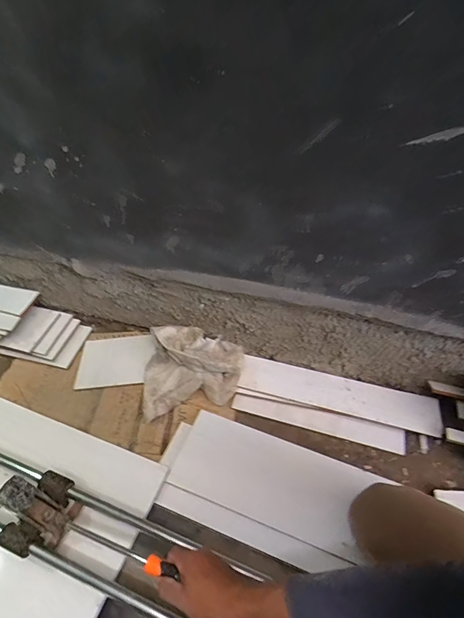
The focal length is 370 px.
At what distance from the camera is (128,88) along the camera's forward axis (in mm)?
574

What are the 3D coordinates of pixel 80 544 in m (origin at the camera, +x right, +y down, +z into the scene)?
(-0.275, 0.429, 0.669)

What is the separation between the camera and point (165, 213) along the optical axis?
71.5cm

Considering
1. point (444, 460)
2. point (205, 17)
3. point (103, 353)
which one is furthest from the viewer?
point (103, 353)

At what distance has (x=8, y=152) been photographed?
0.719 metres

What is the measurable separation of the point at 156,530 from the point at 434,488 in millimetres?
590

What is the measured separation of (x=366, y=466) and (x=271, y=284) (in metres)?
0.469

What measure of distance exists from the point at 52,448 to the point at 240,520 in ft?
1.389

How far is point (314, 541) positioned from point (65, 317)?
857 mm

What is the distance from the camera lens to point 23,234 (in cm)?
87.8

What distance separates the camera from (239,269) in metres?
0.770

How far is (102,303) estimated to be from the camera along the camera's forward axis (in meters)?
1.019

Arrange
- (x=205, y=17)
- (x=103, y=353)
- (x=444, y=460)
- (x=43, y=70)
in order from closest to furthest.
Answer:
(x=205, y=17) → (x=43, y=70) → (x=444, y=460) → (x=103, y=353)

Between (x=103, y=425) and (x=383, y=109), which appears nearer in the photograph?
(x=383, y=109)

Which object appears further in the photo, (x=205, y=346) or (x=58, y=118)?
(x=205, y=346)

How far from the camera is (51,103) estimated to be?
624mm

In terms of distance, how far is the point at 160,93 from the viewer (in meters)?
0.568

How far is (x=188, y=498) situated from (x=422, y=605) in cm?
47.4

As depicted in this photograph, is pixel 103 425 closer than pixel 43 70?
No

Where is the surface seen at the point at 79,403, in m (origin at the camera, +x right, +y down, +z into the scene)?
(-0.385, 0.240, 0.933)

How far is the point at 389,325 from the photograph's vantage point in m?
0.784

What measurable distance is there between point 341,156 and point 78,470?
0.767 meters

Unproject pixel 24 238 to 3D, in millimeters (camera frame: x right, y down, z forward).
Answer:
(-503, -169, 890)
